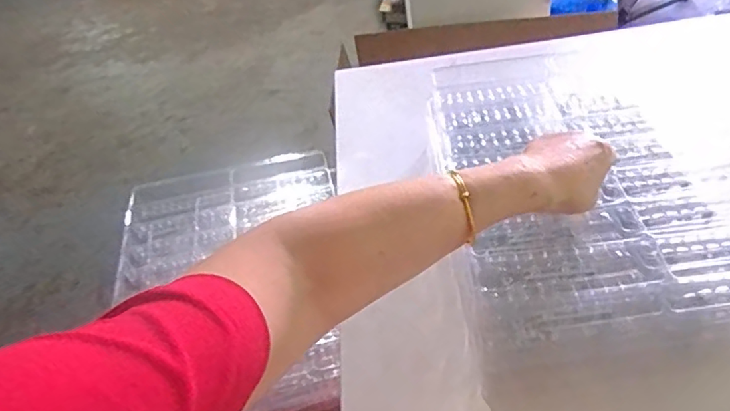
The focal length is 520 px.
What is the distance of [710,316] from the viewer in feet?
1.48

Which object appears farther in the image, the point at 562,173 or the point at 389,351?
the point at 389,351

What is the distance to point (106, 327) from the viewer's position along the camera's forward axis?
0.28 meters

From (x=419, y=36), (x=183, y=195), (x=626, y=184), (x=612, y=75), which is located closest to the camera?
(x=626, y=184)

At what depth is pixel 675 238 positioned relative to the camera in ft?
1.60

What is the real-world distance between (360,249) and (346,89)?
67.5cm

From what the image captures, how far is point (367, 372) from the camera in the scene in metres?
0.53

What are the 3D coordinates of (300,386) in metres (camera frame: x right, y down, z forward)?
(-0.087, 0.249, 0.717)

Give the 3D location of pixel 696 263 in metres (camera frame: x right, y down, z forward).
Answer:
(0.314, 0.055, 0.461)

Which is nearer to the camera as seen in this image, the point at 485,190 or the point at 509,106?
the point at 485,190

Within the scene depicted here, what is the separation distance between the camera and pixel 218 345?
28.8 centimetres

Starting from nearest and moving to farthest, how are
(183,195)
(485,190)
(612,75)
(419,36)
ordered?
(485,190)
(612,75)
(183,195)
(419,36)

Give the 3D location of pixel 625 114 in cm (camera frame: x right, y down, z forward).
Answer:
(33.7, -11.8, 64.9)

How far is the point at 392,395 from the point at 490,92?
44.4cm

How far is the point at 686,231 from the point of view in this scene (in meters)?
0.50

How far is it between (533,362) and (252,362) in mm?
277

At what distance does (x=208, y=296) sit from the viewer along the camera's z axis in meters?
0.32

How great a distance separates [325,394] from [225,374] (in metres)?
0.47

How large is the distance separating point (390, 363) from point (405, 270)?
0.17m

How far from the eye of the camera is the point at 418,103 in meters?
0.93

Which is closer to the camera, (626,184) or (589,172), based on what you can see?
(589,172)

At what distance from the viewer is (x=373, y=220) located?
380 mm

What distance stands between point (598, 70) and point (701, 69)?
0.706ft
